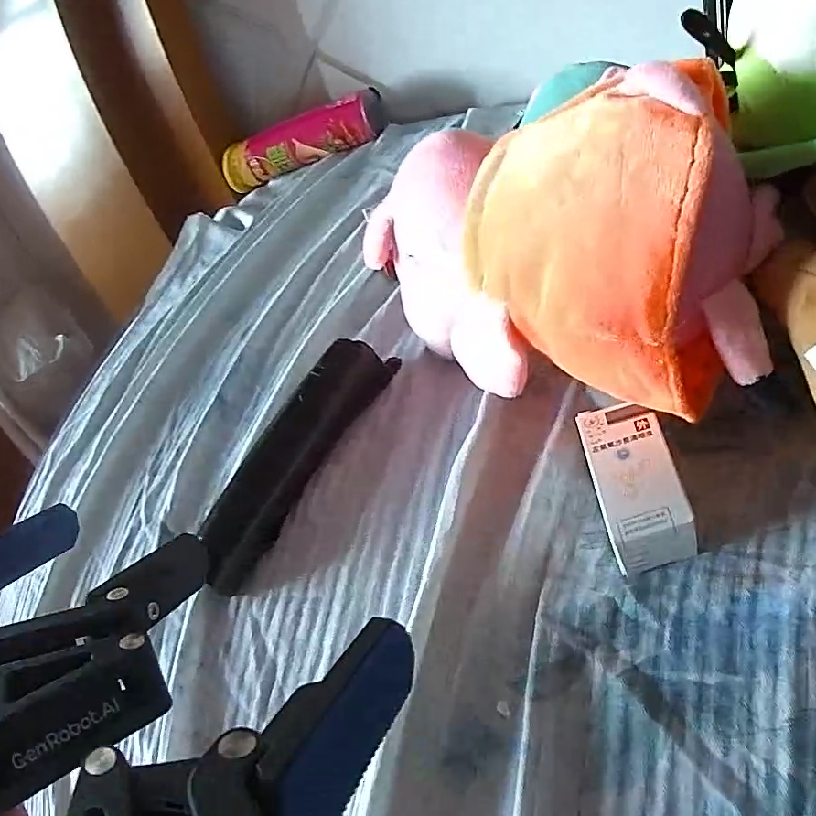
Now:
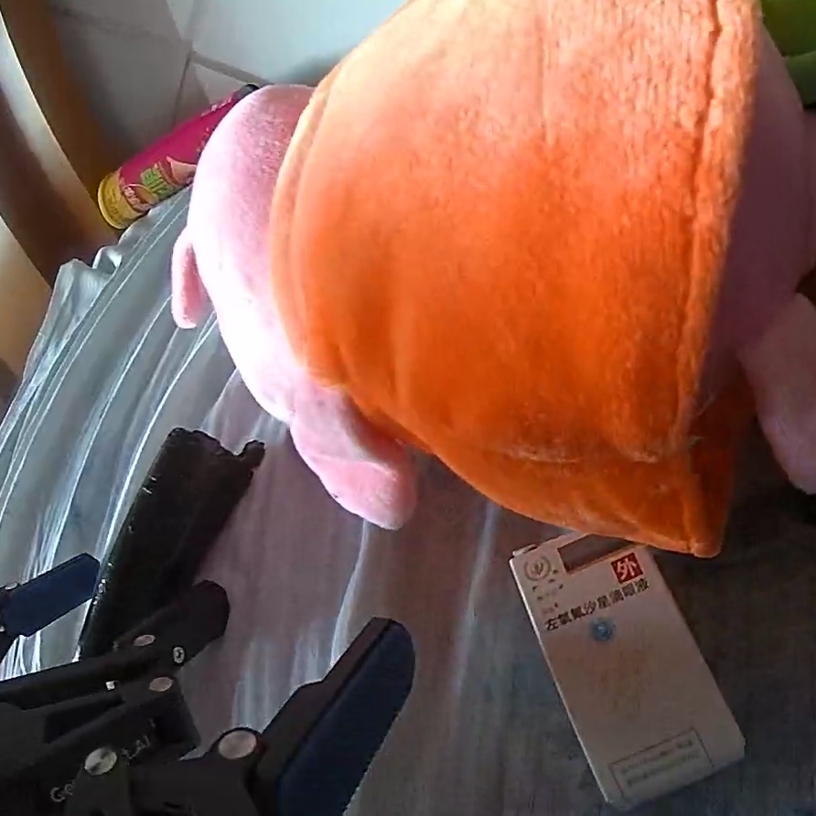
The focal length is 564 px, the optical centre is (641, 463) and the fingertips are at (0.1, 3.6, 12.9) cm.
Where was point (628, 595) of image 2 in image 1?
[641, 437]
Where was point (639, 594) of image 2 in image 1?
[647, 437]
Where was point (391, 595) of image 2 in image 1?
[491, 451]
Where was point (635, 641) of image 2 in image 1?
[640, 460]
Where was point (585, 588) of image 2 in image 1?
[617, 433]
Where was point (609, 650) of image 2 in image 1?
[625, 463]
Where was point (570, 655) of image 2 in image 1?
[604, 464]
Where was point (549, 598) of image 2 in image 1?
[596, 436]
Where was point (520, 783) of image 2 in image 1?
[558, 563]
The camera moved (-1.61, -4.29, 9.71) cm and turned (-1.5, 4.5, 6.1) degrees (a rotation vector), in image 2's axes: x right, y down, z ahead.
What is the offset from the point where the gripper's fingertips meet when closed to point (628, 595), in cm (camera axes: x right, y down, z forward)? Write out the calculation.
In image 1: (641, 437)
Lens distortion: small
With the camera's turn undone = (641, 437) rotated by (1.5, -4.5, -6.1) degrees = (593, 425)
Disparity in y = 425 - 595 = -170 px
Pixels from centre = 425 - 463 = -38 px
Depth = (focal length · move down - pixels from centre · move ahead) / disparity = (564 · (-4.29) - (-38) · 9.71) / (-170) = (-2419.56 - (-368.98)) / (-170) = -2050.58 / (-170) = 12.1 cm
Right of the camera = (x - centre x) · depth / focal length = (628 - 641) · 12.1 / 564 = -0.3 cm
Down from the camera = (y - centre y) · depth / focal length = (595 - 463) · 12.1 / 564 = 2.8 cm
Offset = (right, down, depth) - fingertips = (-0.3, 2.8, 12.1) - (0.1, 3.6, 12.9) = (-0.4, -0.8, -0.8) cm
Between the fingers? yes
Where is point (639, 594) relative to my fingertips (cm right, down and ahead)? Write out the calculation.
In image 1: (647, 437)
Lens distortion: small
With the camera's turn undone = (647, 437) rotated by (1.5, -4.5, -6.1) degrees = (599, 424)
Disparity in y = 424 - 594 = -170 px
Pixels from centre = 424 - 463 = -39 px
Depth = (focal length · move down - pixels from centre · move ahead) / disparity = (564 · (-4.29) - (-39) · 9.71) / (-170) = (-2419.56 - (-378.69)) / (-170) = -2040.87 / (-170) = 12.0 cm
Right of the camera = (x - centre x) · depth / focal length = (639 - 641) · 12.0 / 564 = 0.0 cm
Down from the camera = (y - centre y) · depth / focal length = (594 - 463) · 12.0 / 564 = 2.8 cm
Offset = (right, down, depth) - fingertips = (0.0, 2.8, 12.0) - (0.1, 3.6, 12.9) = (-0.1, -0.8, -0.9) cm
Between the fingers? maybe
